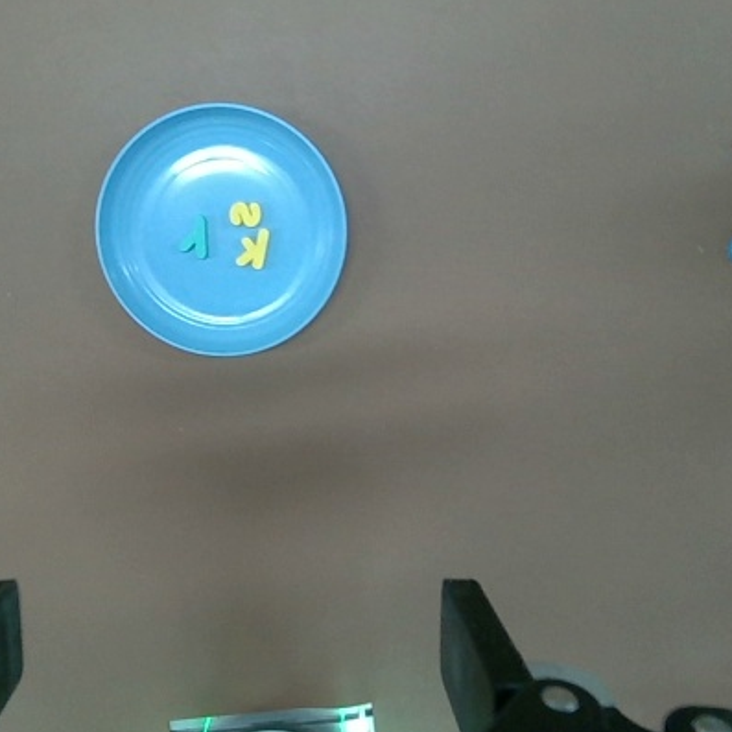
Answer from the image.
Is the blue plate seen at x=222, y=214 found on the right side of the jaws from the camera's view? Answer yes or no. no
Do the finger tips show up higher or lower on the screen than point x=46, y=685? higher
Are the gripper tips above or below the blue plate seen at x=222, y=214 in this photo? below
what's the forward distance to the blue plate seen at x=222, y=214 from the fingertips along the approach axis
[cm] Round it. 42 cm
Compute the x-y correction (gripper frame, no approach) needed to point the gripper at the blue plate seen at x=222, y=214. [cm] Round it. 4 cm to the left, 11 cm up
